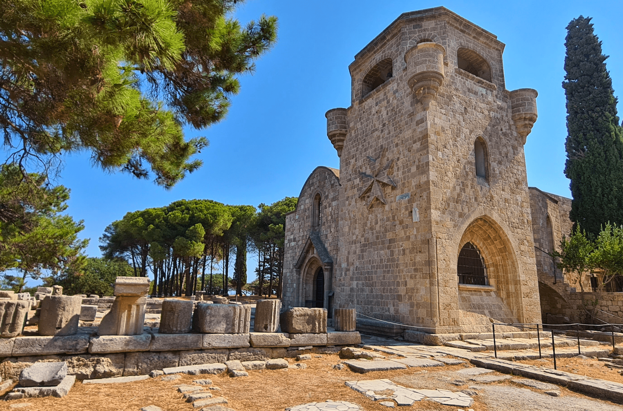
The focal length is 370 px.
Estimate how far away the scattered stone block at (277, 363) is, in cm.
645.7
